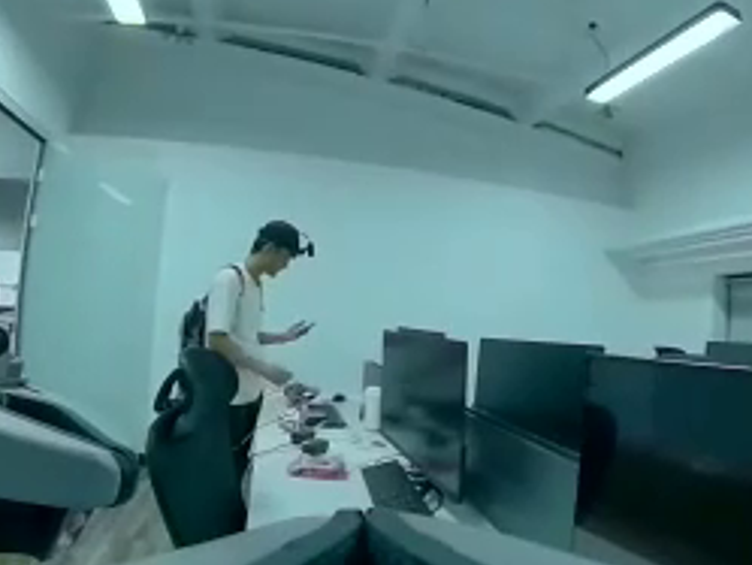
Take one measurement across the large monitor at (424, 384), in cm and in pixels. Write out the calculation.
Real size: about 36.9 cm
Endpoints: (421, 468), (426, 332)
Apparent size = sqrt((426 - 421)^2 + (468 - 332)^2) = 136 px
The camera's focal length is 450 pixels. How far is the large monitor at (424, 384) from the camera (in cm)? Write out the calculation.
Depth = focal length * real size / apparent size = 450 * 36.9 / 136 = 122.1 cm
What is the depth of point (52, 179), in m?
3.037
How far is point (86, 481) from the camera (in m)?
0.170
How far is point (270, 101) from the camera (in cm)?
354.8
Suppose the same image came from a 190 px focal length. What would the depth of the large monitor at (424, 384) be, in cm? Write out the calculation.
Depth = focal length * real size / apparent size = 190 * 36.9 / 136 = 51.6 cm
